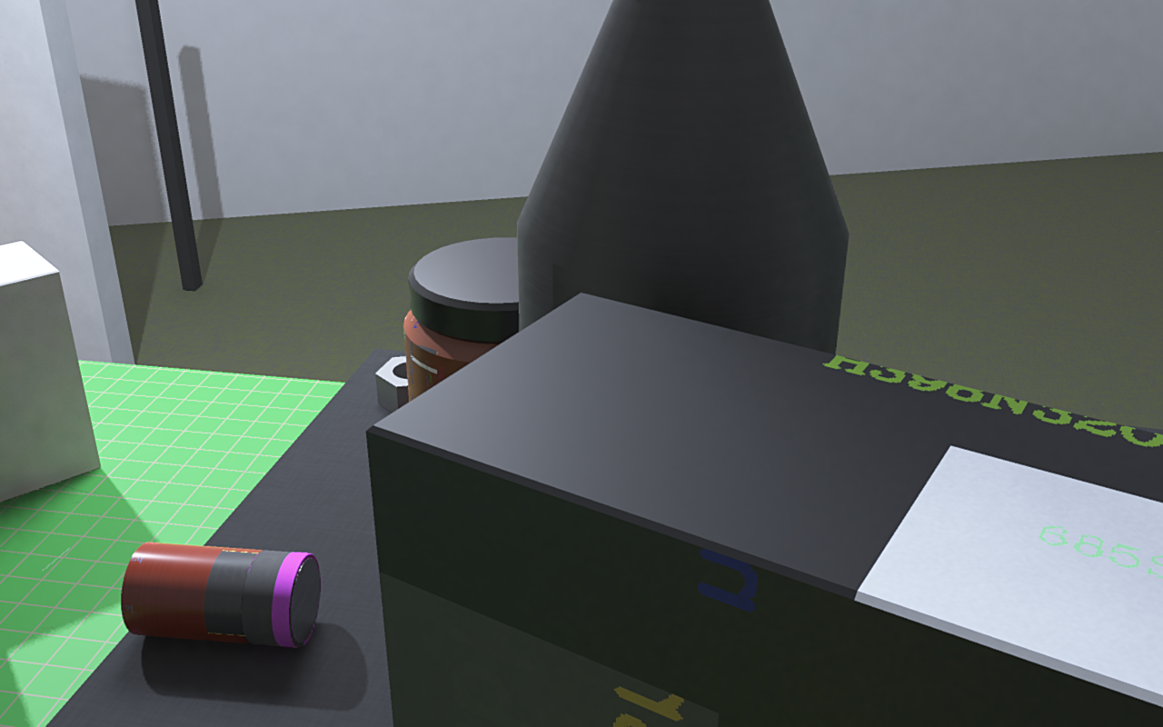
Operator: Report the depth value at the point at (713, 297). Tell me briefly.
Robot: Approximately 234 mm.
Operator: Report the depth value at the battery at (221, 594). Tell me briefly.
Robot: Approximately 397 mm.
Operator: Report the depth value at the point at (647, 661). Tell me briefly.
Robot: Approximately 153 mm.
